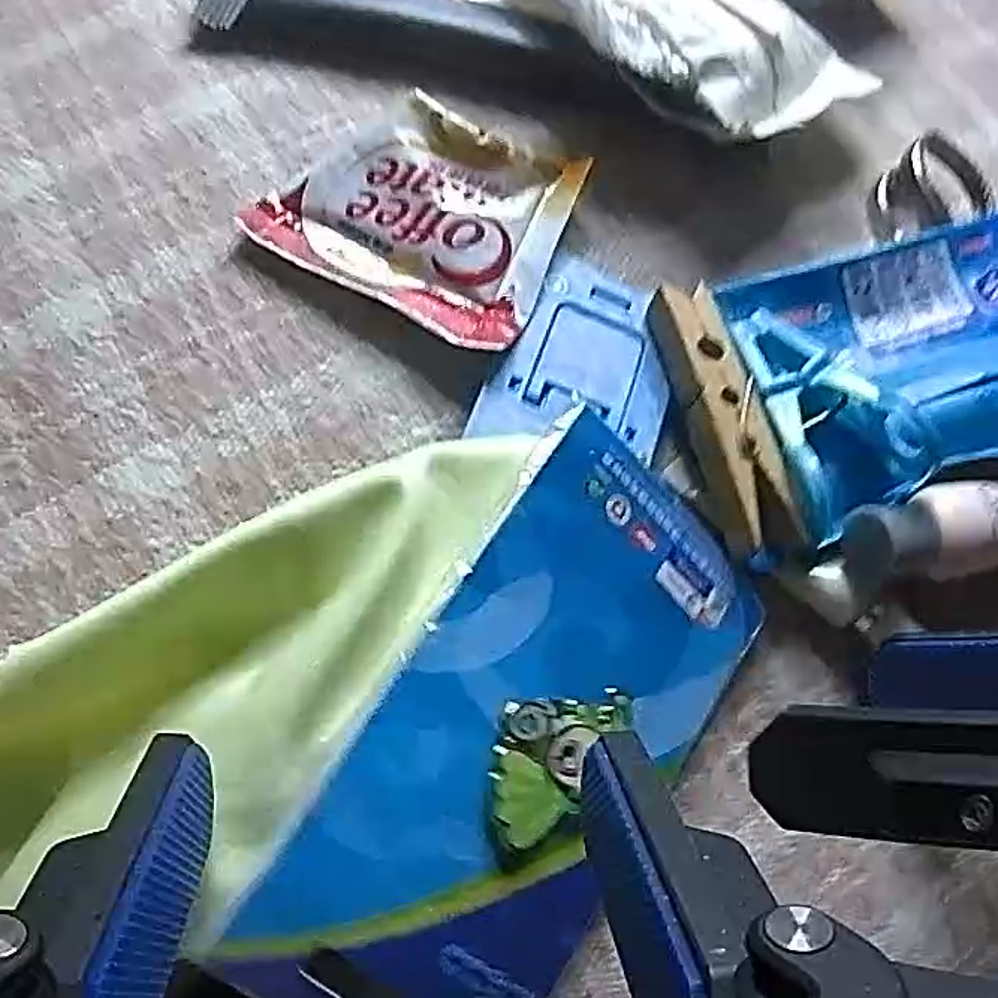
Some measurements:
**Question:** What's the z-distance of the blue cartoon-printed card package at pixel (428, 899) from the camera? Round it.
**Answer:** 13 cm

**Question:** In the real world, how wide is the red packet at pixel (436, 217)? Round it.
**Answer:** 5 cm

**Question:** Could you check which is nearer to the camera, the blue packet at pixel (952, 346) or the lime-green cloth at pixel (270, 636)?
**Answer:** the lime-green cloth

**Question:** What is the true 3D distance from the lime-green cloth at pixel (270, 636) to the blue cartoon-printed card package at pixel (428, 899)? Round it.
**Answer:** 5 cm

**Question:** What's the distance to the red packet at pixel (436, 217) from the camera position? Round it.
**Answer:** 18 cm

